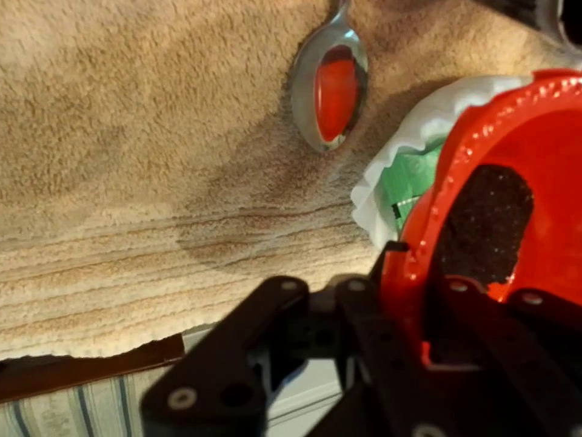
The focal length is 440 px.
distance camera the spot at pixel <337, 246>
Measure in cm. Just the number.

32.5

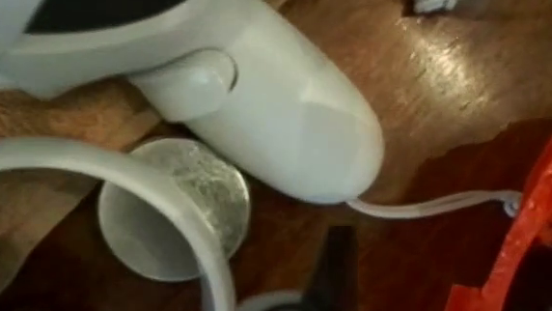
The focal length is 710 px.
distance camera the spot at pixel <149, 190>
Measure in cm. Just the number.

18.6

